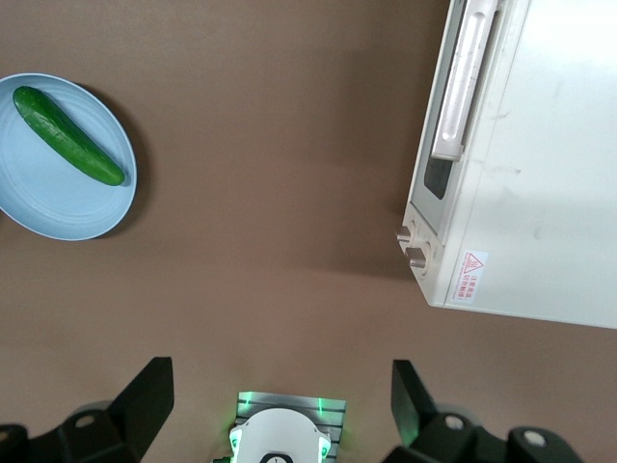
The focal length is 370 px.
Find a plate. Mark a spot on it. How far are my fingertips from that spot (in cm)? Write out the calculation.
Where the fingertips would meet: at (289, 359), depth ≈ 15.5 cm
Plate: at (48, 197), depth ≈ 53.7 cm
Ahead = object depth − fingertip depth = 53.7 − 15.5 = 38.2 cm
Right of the fingertips ≈ -37.6 cm
Down from the fingertips ≈ -10.4 cm
Distance = √(ahead² + right² + down²) = √(38.2² + (-37.6)² + (-10.4)²) = 54.6 cm
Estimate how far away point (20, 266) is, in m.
0.584
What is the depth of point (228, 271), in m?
0.582
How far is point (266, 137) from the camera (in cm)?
50.9
